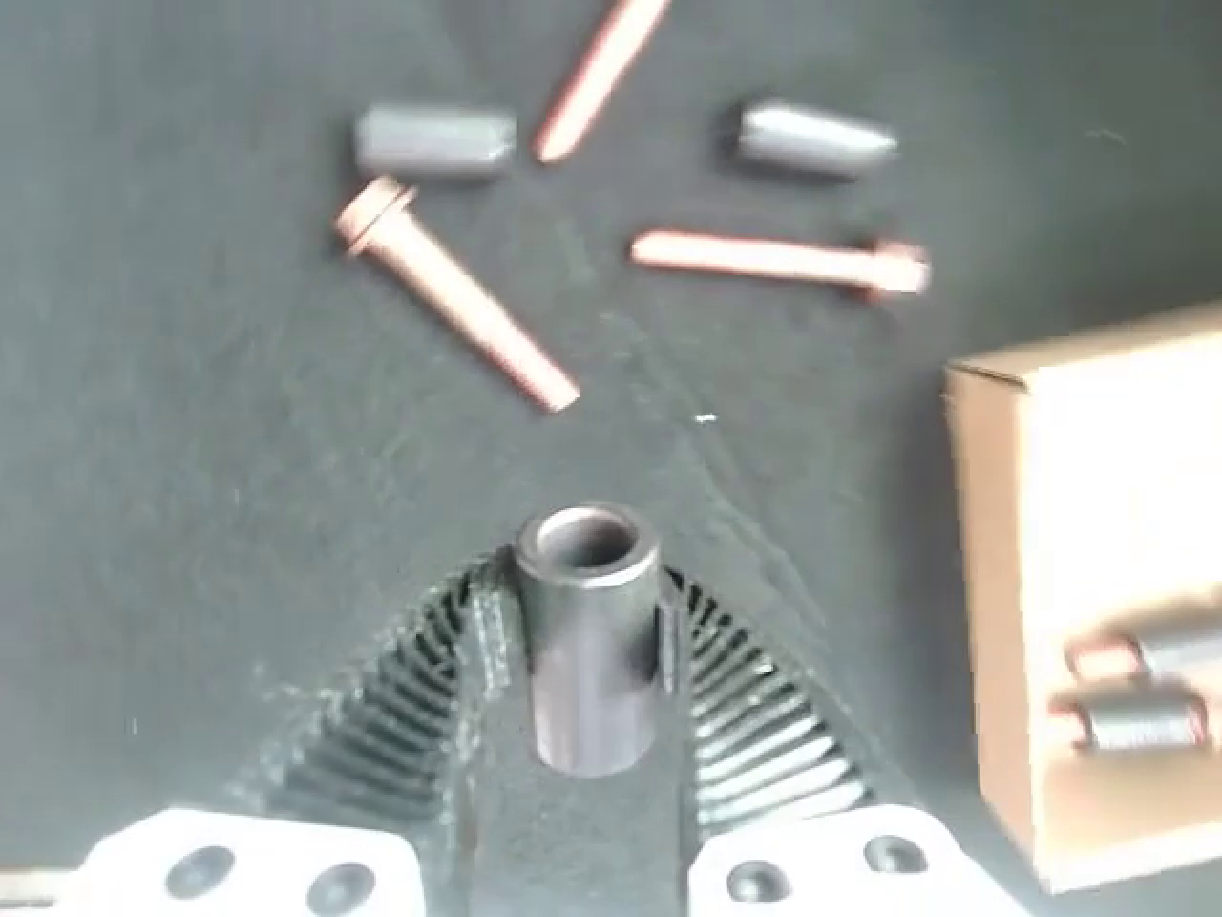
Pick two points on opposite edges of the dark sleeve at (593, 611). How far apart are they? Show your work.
Real size ≈ 4.1 cm
Edges: (582, 506), (610, 774)
Apparent size = √((610 − 582)² + (774 − 506)²) = 269 px
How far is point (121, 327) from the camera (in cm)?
21.8
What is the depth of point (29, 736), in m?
0.242
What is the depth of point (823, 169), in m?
0.237
